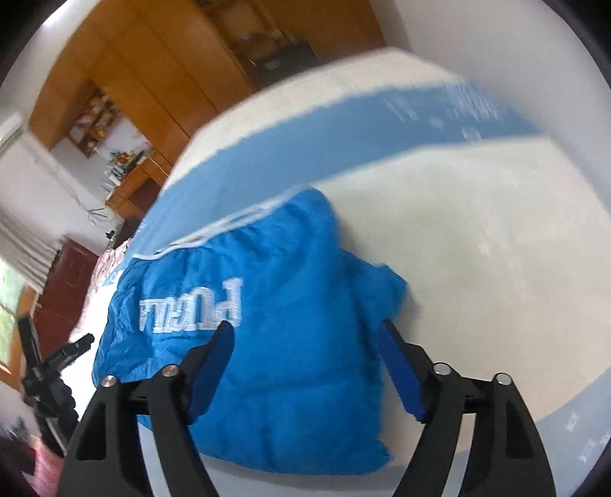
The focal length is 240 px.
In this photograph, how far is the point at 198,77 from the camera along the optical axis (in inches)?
50.12

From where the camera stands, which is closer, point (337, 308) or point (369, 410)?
point (369, 410)

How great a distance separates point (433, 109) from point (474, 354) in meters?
0.401

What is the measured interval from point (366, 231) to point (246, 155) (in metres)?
0.372

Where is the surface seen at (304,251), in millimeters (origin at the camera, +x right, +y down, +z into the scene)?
(-2, -6, 204)

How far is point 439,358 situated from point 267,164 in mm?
413

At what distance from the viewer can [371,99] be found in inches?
16.38

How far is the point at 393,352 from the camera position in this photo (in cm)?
8.9

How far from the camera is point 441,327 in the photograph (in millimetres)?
165

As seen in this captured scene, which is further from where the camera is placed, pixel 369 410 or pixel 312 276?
pixel 312 276

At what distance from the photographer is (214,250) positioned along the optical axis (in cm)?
27.2

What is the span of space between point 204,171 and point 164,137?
168.8 centimetres

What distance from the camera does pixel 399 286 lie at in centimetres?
17.6

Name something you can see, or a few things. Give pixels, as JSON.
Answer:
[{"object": "white wall", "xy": [516, 39]}]

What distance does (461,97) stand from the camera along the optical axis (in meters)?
0.309

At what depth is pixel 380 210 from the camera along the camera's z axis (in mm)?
254

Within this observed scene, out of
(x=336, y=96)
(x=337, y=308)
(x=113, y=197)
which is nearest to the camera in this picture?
(x=337, y=308)

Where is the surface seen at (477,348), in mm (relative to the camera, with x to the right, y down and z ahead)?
(138, 73, 141)
